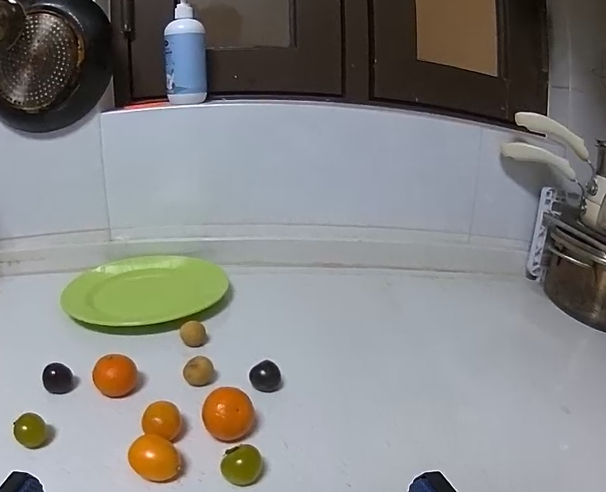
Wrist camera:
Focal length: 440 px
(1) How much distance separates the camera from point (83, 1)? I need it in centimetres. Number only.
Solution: 49.9
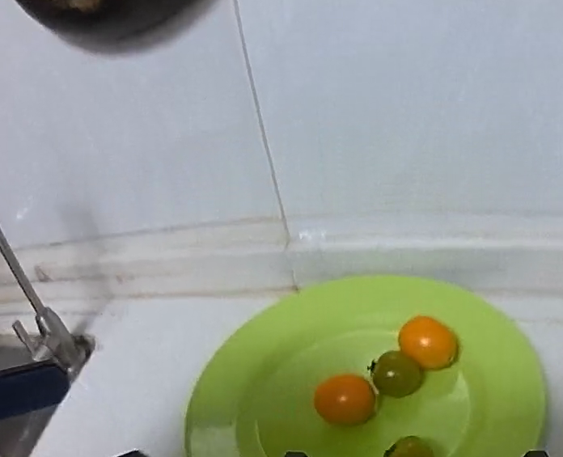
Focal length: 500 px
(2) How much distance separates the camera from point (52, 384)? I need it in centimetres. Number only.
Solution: 17.9
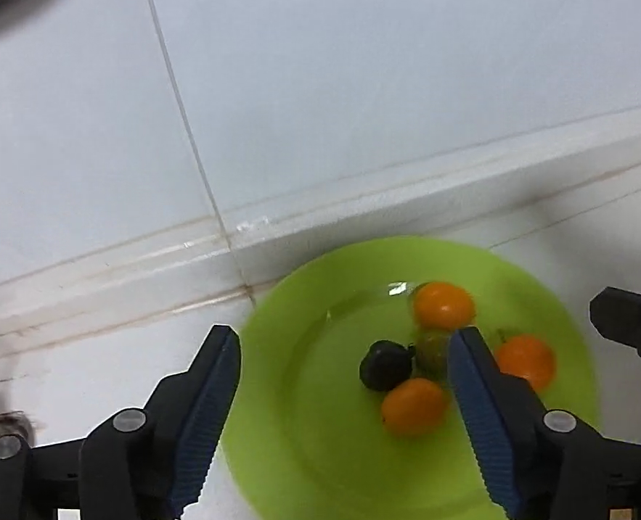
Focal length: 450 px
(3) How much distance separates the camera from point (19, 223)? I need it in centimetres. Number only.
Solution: 23.6
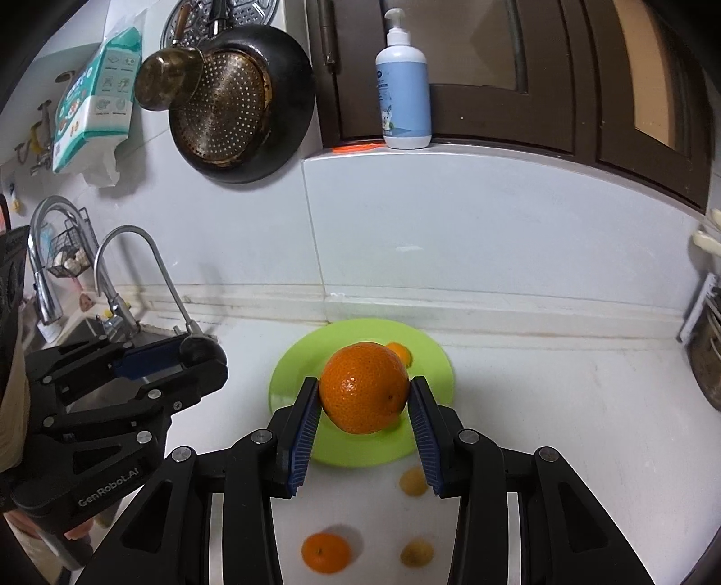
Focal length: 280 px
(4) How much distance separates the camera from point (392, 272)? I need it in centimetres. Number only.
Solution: 37.2
